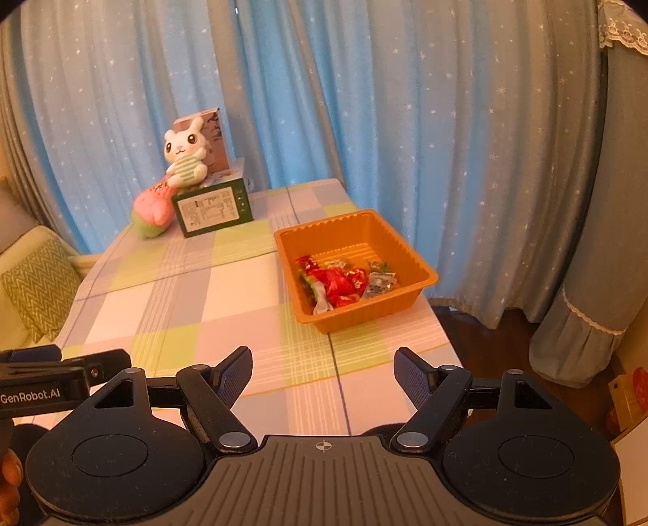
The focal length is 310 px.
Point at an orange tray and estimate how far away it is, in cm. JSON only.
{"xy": [361, 236], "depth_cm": 64.3}
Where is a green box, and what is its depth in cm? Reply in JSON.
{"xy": [214, 205], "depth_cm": 75.4}
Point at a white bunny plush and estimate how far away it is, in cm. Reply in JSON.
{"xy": [185, 150], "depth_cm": 69.3}
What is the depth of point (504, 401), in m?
0.065
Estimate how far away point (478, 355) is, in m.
1.242
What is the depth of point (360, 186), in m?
1.083
